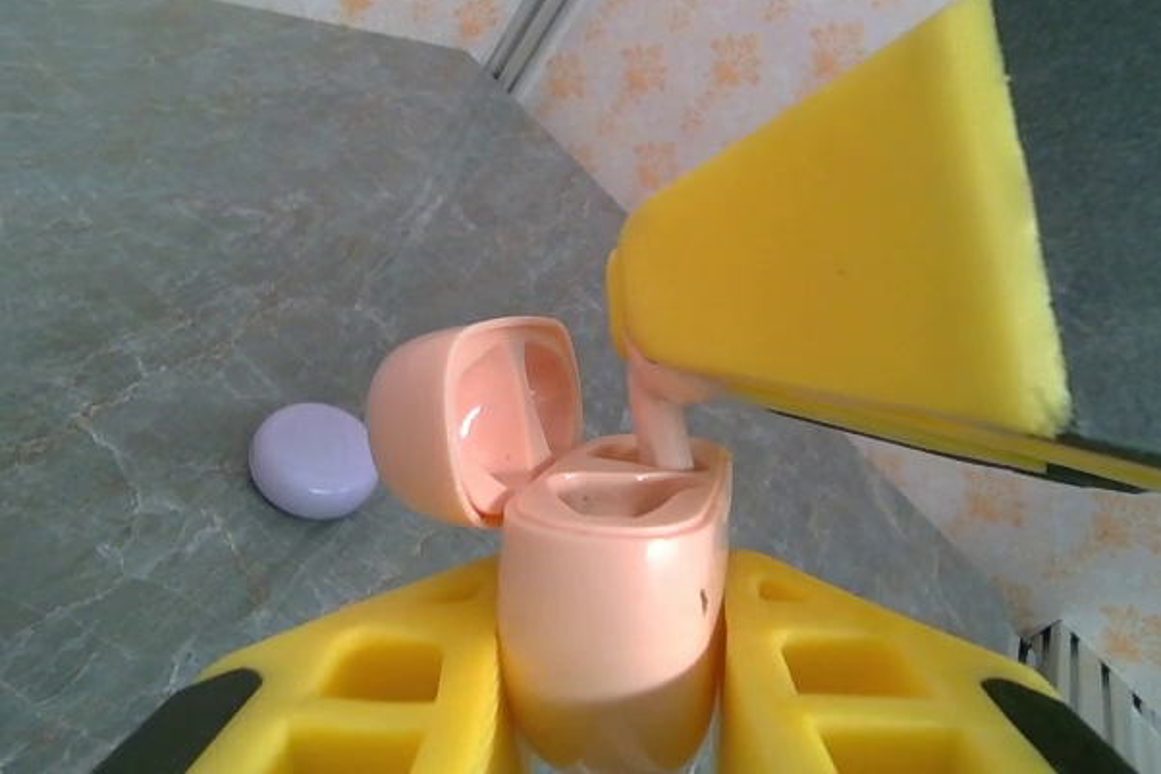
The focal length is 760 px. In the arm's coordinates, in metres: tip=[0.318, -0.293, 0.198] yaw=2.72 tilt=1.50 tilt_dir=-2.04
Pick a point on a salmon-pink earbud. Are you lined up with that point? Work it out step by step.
Salmon-pink earbud: at (660, 414)
Where the gripper would land if it went straight down: (617, 593)
Offset right in the image ≈ -0.009 m, after correcting for the viewing angle (in raw pixels, the point is right of the landing spot)
Offset up in the image ≈ 0.007 m
Image right, in the arm's axes = (cos(yaw), sin(yaw)) = (cos(2.72), sin(2.72)) = (-0.912, 0.409)
Image up, in the arm's axes = (-sin(yaw), cos(yaw)) = (-0.409, -0.912)
Move = offset right × image right + offset up × image up = -0.009 × (-0.912, 0.409) + 0.007 × (-0.409, -0.912) = (0.005, -0.010) m
Goal = tip + move = (0.318, -0.293) + (0.005, -0.010) = (0.323, -0.303) m
Length of the move = √(0.005² + (-0.010)²) = 0.011 m
Lined up (within 0.02 m)? 0.011 < 0.02, so yes
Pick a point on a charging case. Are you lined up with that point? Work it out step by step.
Charging case: at (614, 591)
Where the gripper would land if it went straight down: (617, 593)
Offset right in the image ≈ -0.013 m
Offset up in the image ≈ -0.019 m
Image right, in the arm's axes = (cos(yaw), sin(yaw)) = (cos(2.72), sin(2.72)) = (-0.912, 0.409)
Image up, in the arm's axes = (-sin(yaw), cos(yaw)) = (-0.409, -0.912)
Move = offset right × image right + offset up × image up = -0.013 × (-0.912, 0.409) + (-0.019) × (-0.409, -0.912) = (0.020, 0.012) m
Goal = tip + move = (0.318, -0.293) + (0.020, 0.012) = (0.338, -0.281) m
Length of the move = √(0.020² + 0.012²) = 0.023 m
Lined up (within 0.02 m)? 0.023 ≥ 0.02, so no
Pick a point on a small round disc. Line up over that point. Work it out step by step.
Small round disc: at (313, 460)
Where the gripper would land if it went straight down: (617, 593)
Offset right in the image ≈ -0.029 m
Offset up in the image ≈ 0.152 m
Image right, in the arm's axes = (cos(yaw), sin(yaw)) = (cos(2.72), sin(2.72)) = (-0.912, 0.409)
Image up, in the arm's axes = (-sin(yaw), cos(yaw)) = (-0.409, -0.912)
Move = offset right × image right + offset up × image up = -0.029 × (-0.912, 0.409) + 0.152 × (-0.409, -0.912) = (-0.036, -0.150) m
Goal = tip + move = (0.318, -0.293) + (-0.036, -0.150) = (0.282, -0.443) m
Length of the move = √((-0.036)² + (-0.150)²) = 0.154 m
Lined up already (within 0.02 m)? 0.154 ≥ 0.02, so no
